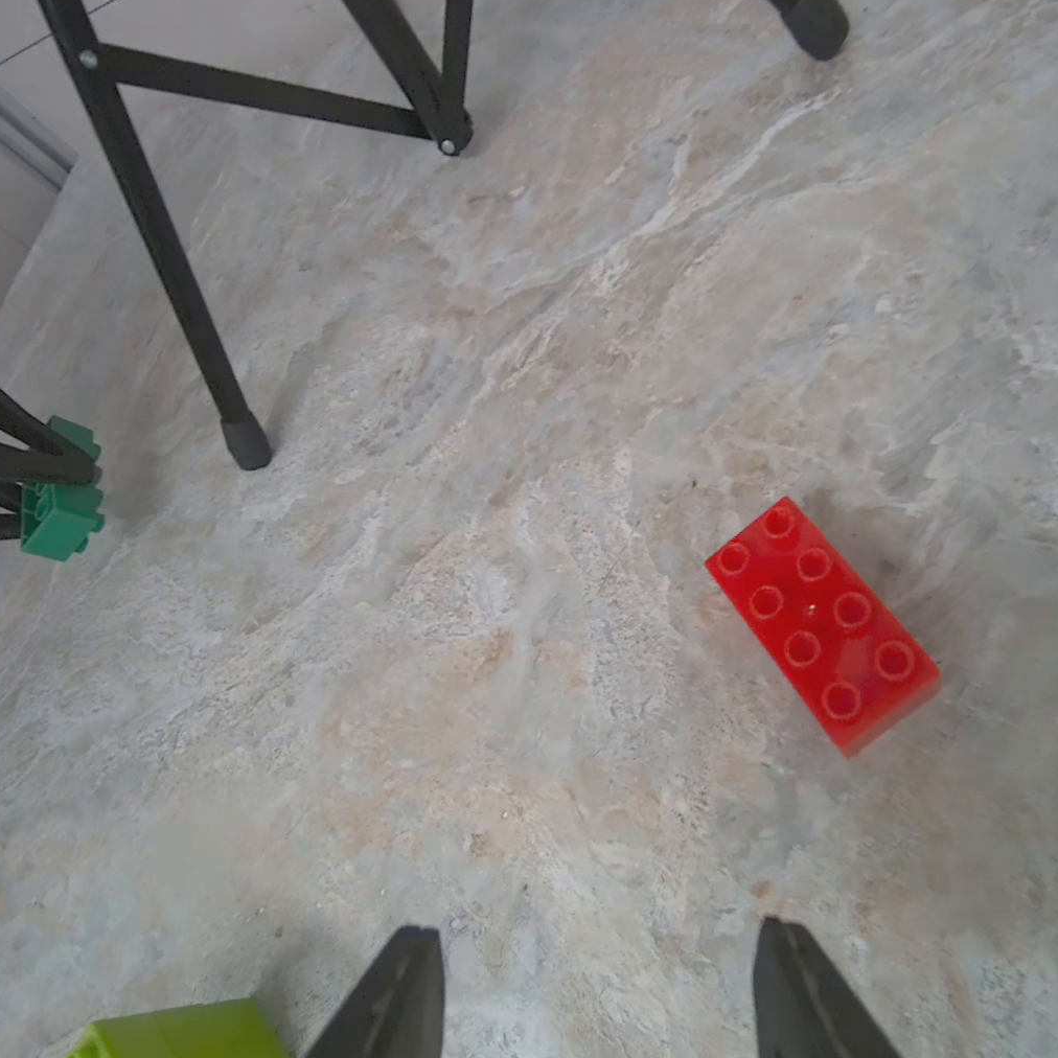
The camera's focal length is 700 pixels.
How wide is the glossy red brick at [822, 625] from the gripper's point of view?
about 3.1 cm
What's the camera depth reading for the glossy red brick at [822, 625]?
about 19.2 cm
